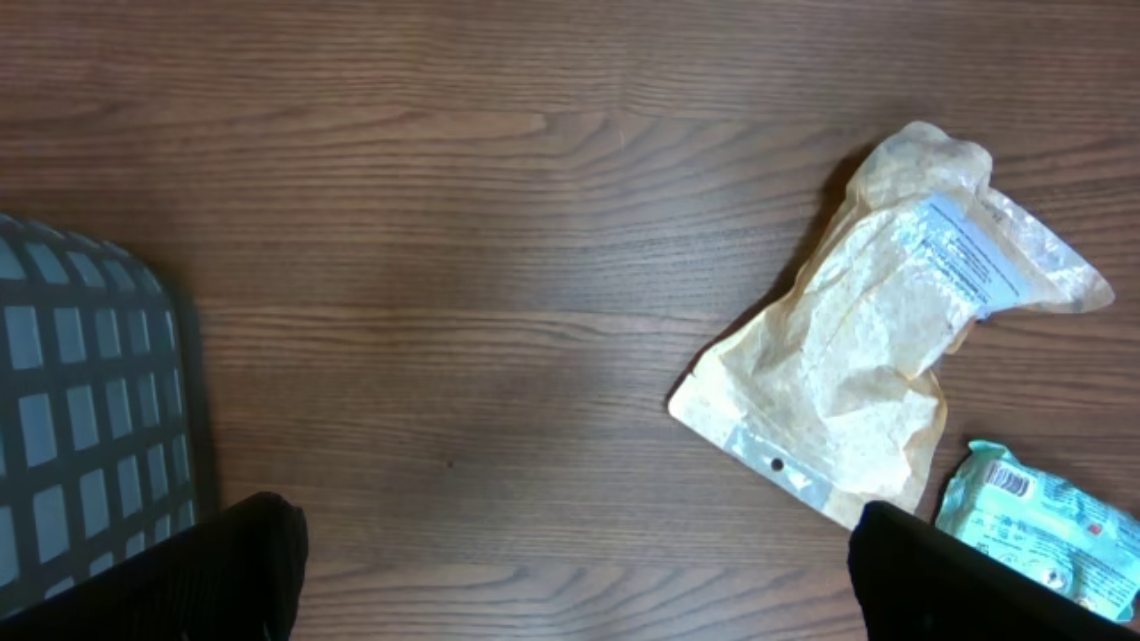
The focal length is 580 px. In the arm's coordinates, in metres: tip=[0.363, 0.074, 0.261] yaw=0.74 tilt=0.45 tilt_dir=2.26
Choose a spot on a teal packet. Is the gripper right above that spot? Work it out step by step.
Teal packet: at (1016, 513)
Going straight down, the gripper lands at: (558, 372)
Gap right in the image: about 0.280 m
Gap up in the image: about -0.081 m
Image right, in the arm's axes = (cos(yaw), sin(yaw)) = (cos(0.74), sin(0.74)) = (0.738, 0.674)
Image up, in the arm's axes = (-sin(yaw), cos(yaw)) = (-0.674, 0.738)
Move = gap right * image right + gap up * image up = 0.280 * (0.738, 0.674) + (-0.081) * (-0.674, 0.738) = (0.261, 0.129) m
Goal = tip + move = (0.363, 0.074) + (0.261, 0.129) = (0.624, 0.203) m
Length of the move = sqrt(0.261^2 + 0.129^2) = 0.291 m
Lined up (within 0.02 m)? 0.291 >= 0.02, so no
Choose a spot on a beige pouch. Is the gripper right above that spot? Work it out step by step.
Beige pouch: at (809, 394)
Going straight down, the gripper lands at: (558, 372)
Gap right in the image: about 0.145 m
Gap up in the image: about -0.008 m
Image right, in the arm's axes = (cos(yaw), sin(yaw)) = (cos(0.74), sin(0.74)) = (0.738, 0.674)
Image up, in the arm's axes = (-sin(yaw), cos(yaw)) = (-0.674, 0.738)
Move = gap right * image right + gap up * image up = 0.145 * (0.738, 0.674) + (-0.008) * (-0.674, 0.738) = (0.112, 0.092) m
Goal = tip + move = (0.363, 0.074) + (0.112, 0.092) = (0.475, 0.166) m
Length of the move = sqrt(0.112^2 + 0.092^2) = 0.145 m
Lined up (within 0.02 m)? 0.145 >= 0.02, so no
